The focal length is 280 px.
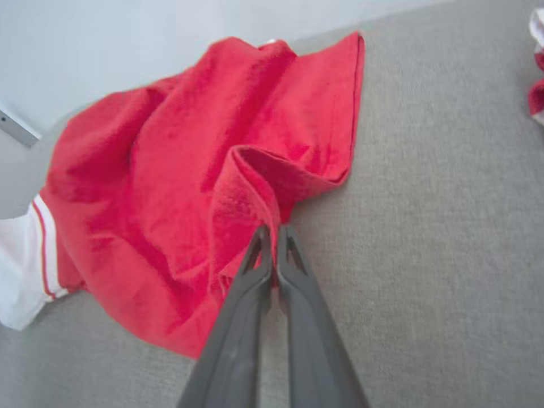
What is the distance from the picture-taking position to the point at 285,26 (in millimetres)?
491

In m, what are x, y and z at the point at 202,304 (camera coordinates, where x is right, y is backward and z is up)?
(-0.042, -0.171, -0.062)

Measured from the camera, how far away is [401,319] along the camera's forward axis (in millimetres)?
135

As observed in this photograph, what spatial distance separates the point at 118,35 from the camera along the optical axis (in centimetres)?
57.8

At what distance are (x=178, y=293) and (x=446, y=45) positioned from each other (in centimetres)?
28.7

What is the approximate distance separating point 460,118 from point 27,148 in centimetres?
118.7

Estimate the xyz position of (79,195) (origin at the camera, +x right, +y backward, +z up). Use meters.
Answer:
(-0.156, -0.228, 0.007)

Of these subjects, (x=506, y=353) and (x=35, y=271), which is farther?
(x=35, y=271)

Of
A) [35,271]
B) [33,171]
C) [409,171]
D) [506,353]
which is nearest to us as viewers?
[506,353]

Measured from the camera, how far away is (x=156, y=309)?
0.176 m

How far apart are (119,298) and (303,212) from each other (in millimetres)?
132

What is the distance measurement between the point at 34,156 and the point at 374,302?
0.582 meters

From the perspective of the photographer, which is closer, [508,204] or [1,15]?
[508,204]

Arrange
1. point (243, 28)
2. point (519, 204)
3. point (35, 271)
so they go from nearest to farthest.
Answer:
point (519, 204) → point (35, 271) → point (243, 28)

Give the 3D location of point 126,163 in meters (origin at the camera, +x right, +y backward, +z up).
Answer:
(-0.134, -0.261, 0.037)

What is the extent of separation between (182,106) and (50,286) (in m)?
0.186

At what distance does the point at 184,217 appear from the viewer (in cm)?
20.7

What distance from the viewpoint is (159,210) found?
220mm

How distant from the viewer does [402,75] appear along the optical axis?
0.219 metres

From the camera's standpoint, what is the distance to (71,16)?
56.3cm

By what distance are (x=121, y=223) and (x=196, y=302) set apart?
9.9 centimetres

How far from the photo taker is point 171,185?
22.6 cm

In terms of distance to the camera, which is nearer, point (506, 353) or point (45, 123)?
point (506, 353)
